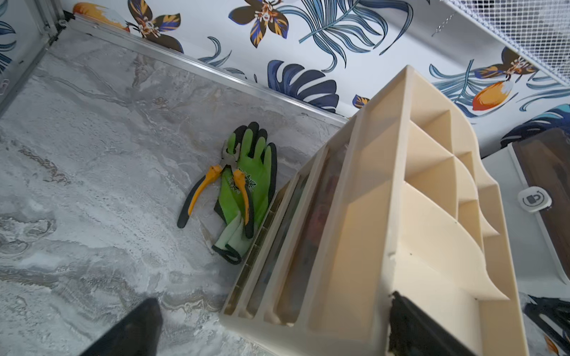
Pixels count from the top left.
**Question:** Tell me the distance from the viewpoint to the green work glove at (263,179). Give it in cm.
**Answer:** 41.4 centimeters

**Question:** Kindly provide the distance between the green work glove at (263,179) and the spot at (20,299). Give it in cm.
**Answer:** 32.0 centimeters

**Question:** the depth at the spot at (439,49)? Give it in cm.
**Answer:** 47.7 centimeters

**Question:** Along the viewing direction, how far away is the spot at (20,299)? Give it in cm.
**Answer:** 24.4 centimeters

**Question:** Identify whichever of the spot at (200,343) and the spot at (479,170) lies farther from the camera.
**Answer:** the spot at (200,343)

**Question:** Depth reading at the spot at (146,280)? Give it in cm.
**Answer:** 29.8 centimeters

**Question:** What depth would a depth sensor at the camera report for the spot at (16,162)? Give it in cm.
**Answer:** 28.6 centimeters

